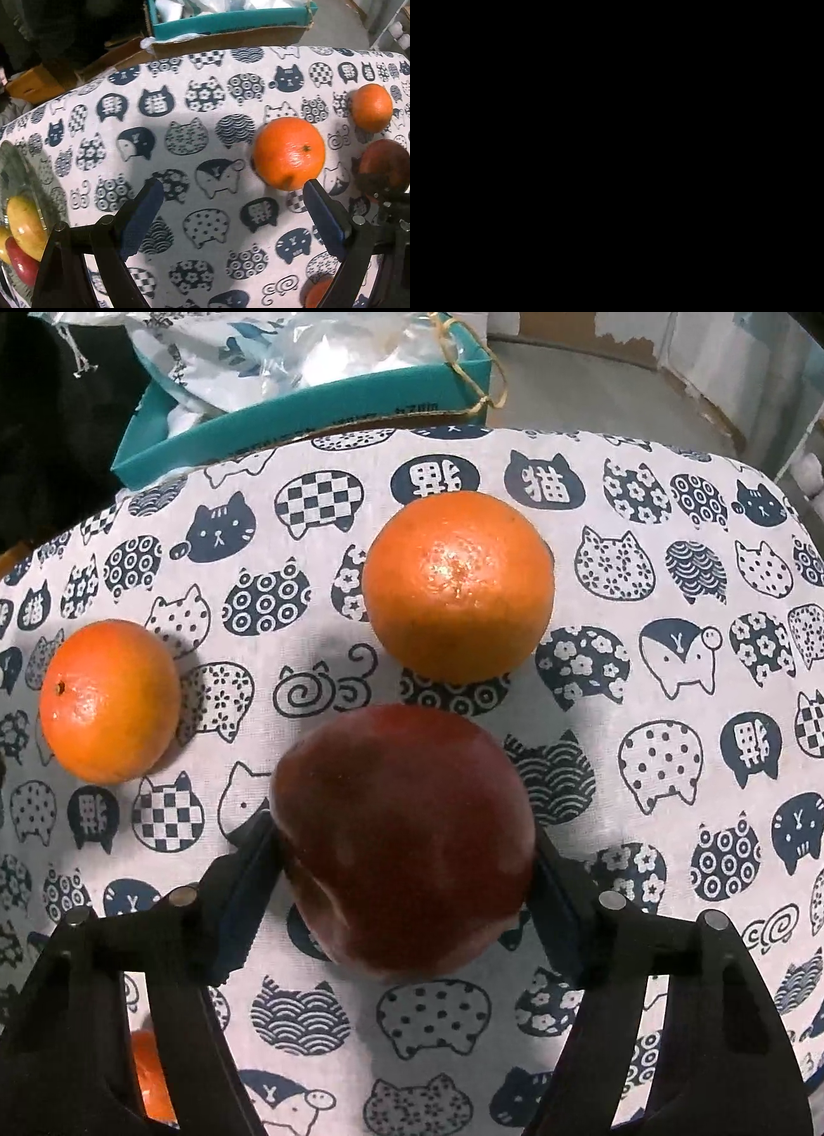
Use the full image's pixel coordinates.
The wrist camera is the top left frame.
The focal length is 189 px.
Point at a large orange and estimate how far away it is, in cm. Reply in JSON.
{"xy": [288, 153], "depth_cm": 13.9}
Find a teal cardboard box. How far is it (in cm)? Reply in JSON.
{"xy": [231, 19], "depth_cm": 29.6}
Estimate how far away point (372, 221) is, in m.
0.17
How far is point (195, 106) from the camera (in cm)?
19.0
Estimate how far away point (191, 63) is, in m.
0.20
